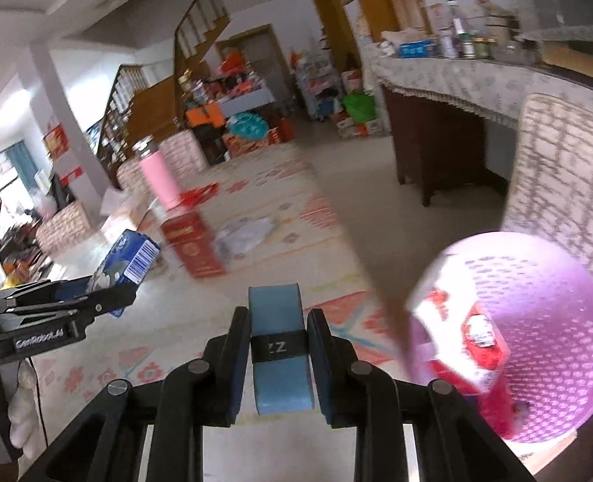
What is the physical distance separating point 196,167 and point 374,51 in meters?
1.26

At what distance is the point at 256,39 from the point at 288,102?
141.1 centimetres

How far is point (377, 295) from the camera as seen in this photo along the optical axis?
246mm

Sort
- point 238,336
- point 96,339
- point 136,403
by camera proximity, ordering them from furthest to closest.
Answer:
1. point 96,339
2. point 238,336
3. point 136,403

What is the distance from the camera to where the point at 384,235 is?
144.6 centimetres

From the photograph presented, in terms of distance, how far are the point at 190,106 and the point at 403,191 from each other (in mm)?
2305

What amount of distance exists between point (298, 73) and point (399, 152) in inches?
111.59

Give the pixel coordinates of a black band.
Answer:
(279, 355)

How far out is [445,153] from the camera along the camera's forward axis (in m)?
1.36

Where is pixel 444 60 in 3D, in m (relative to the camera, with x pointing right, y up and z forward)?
(0.586, 0.694, 0.757)

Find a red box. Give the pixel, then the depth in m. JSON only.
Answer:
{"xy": [193, 245], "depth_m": 0.306}

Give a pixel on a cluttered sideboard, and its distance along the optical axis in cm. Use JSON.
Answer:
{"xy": [458, 73], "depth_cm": 72.2}

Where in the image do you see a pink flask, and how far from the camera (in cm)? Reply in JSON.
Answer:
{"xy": [160, 178], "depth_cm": 55.7}

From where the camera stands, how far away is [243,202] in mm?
493

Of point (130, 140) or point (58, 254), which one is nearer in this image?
point (58, 254)

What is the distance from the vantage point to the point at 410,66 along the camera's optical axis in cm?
99.6

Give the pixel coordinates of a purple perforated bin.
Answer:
(546, 337)

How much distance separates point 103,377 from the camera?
0.798ft

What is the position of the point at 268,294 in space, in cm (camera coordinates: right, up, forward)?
(-1.3, -2.6, 12.8)

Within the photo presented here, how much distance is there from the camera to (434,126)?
124.9cm

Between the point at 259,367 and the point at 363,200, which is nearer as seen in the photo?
the point at 259,367

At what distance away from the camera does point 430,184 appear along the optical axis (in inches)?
58.07
